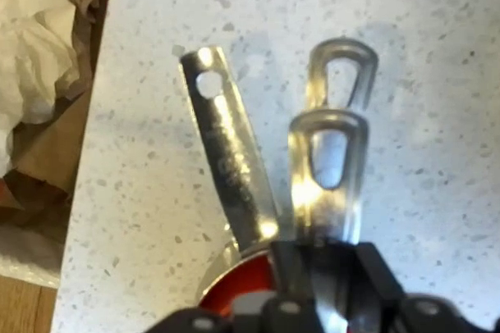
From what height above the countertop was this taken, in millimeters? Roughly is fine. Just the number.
234
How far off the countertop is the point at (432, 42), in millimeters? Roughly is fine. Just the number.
0
